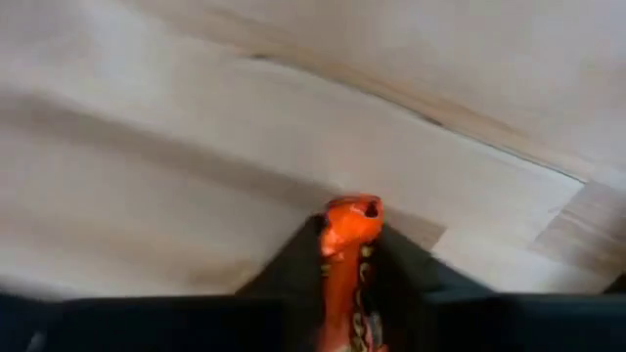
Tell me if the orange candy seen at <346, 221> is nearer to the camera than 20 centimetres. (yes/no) Yes
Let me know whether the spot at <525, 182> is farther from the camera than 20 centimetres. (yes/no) No
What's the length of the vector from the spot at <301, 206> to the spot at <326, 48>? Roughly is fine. Approximately 6 centimetres.
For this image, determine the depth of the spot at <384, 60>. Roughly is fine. The depth is 10 centimetres.
